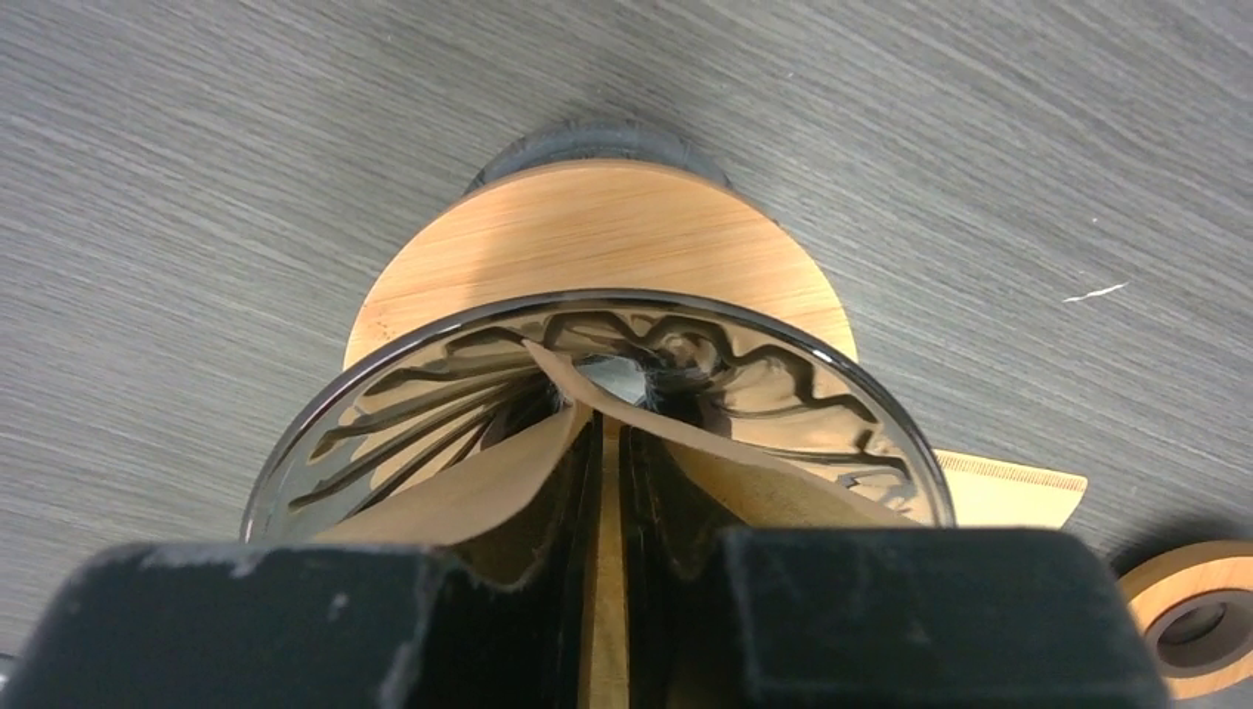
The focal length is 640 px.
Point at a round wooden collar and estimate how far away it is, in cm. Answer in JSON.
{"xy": [588, 222], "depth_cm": 12.9}
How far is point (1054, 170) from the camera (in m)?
0.23
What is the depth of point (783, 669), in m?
0.03
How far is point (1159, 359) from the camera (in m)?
0.27
